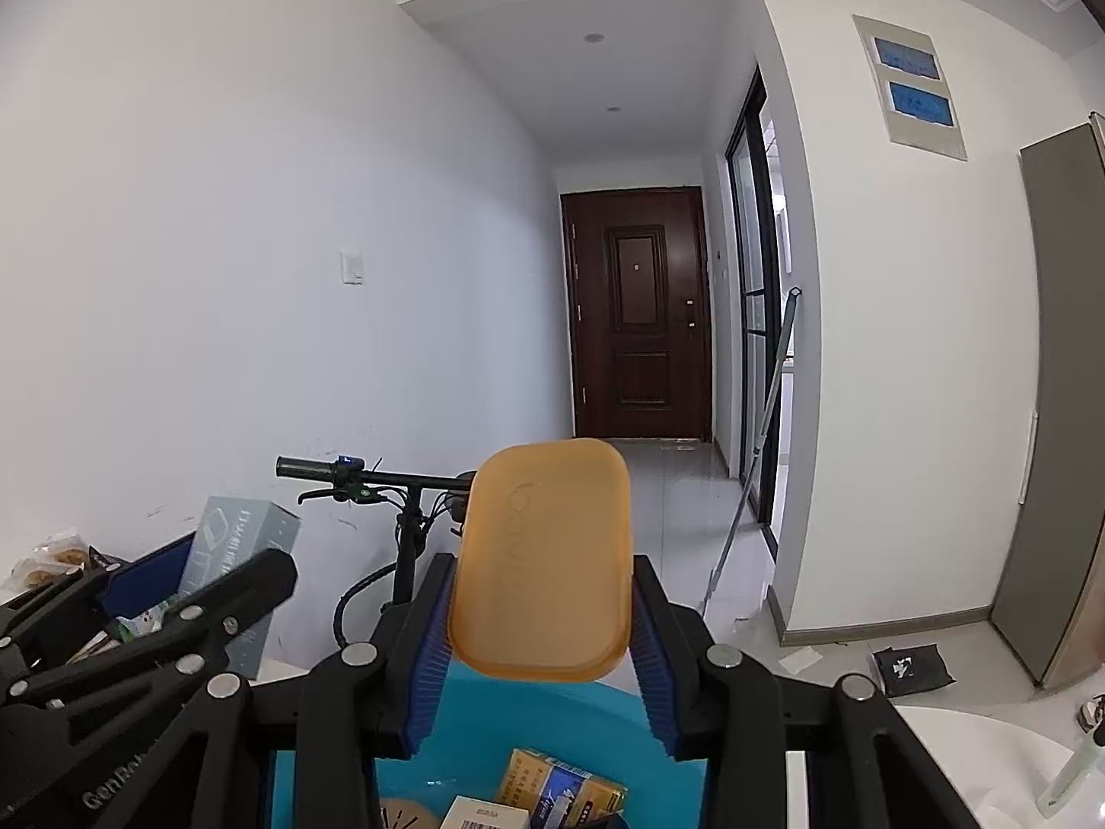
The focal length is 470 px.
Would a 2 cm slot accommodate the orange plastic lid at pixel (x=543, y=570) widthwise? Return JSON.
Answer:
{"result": false}
